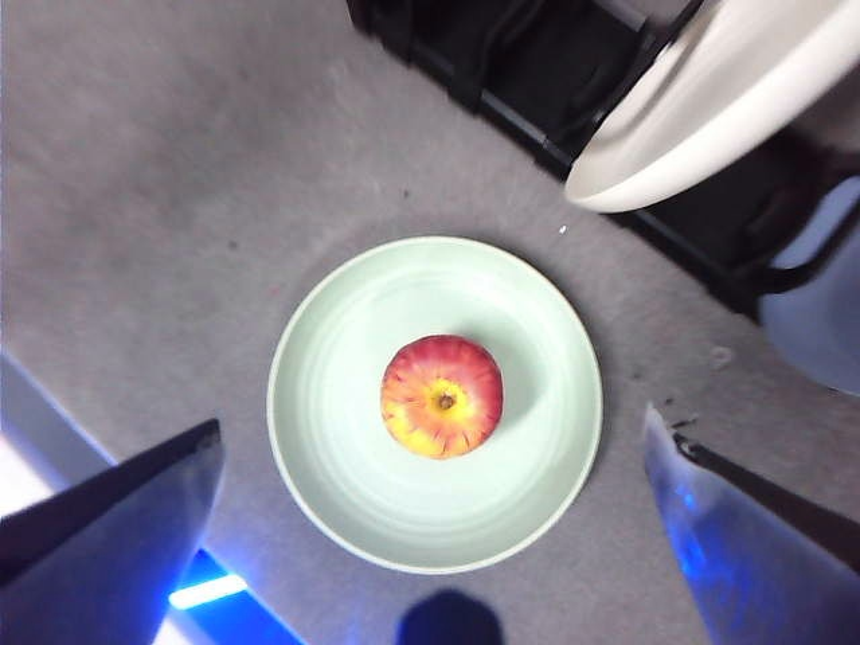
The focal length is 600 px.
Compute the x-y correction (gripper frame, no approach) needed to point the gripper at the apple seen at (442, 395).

Shift 0.1 inches to the right and 3.3 inches down.

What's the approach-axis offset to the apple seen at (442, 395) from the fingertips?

6.8 inches along the approach axis.

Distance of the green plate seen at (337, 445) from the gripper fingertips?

Approximately 10.2 inches.

